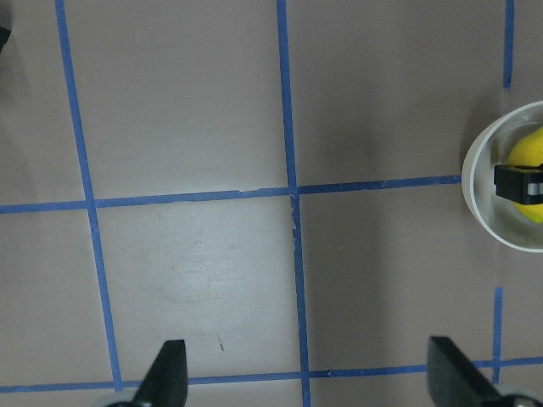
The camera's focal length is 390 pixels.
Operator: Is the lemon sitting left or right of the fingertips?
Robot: right
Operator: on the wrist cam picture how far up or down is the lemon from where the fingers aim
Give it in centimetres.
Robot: up by 8.3
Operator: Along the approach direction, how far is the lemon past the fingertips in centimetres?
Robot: 24.4
